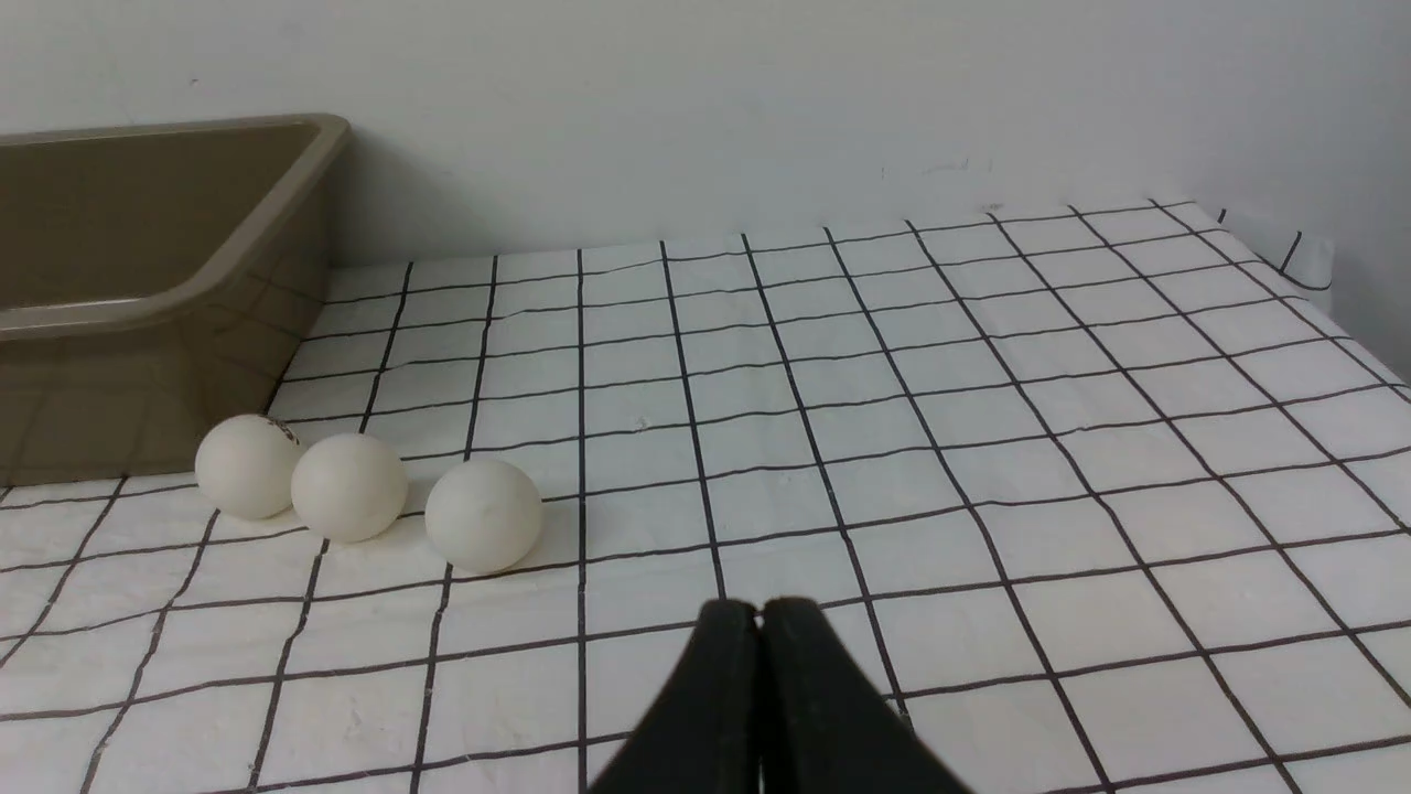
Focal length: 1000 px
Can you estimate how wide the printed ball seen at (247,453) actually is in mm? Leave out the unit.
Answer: 35
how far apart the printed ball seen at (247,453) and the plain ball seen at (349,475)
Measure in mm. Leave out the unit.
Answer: 45
